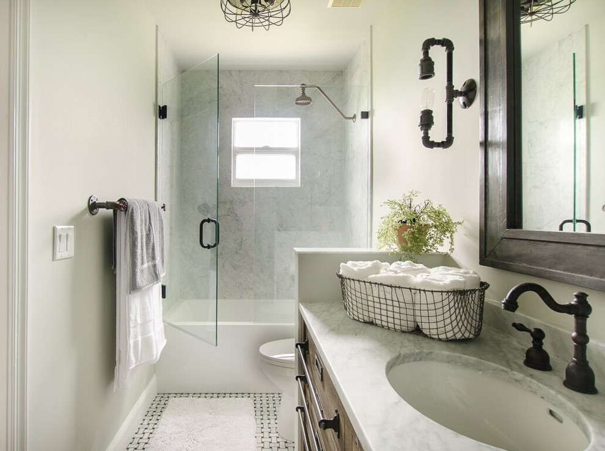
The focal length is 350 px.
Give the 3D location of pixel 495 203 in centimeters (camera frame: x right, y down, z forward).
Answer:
(58, -7, 106)

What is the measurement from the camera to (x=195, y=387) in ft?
7.84

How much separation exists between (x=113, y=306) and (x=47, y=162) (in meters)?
0.82

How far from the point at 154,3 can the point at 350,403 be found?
2492mm

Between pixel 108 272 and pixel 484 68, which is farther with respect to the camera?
pixel 108 272

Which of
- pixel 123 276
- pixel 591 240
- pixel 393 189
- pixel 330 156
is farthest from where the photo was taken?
pixel 330 156

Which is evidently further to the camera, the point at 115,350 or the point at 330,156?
the point at 330,156

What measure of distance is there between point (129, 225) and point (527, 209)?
154cm

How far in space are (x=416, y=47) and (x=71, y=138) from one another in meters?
1.59

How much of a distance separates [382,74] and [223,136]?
1.54 m

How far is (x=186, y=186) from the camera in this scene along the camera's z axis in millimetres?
2312

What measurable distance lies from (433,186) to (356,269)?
0.66 meters

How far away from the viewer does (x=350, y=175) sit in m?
2.50

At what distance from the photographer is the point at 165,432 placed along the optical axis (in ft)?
6.39

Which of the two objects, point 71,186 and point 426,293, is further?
point 71,186

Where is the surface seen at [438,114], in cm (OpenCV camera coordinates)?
(58, -47, 151)

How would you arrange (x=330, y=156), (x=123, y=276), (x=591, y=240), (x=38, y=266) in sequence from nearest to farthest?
(x=591, y=240) → (x=38, y=266) → (x=123, y=276) → (x=330, y=156)

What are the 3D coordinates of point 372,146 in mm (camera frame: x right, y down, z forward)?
(481, -544, 2420)

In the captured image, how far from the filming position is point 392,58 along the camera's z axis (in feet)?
6.76

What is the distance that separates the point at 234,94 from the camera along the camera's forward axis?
10.5 feet

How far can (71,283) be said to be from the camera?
4.47 feet

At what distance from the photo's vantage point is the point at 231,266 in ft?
10.3

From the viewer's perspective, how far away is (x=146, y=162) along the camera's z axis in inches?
88.1
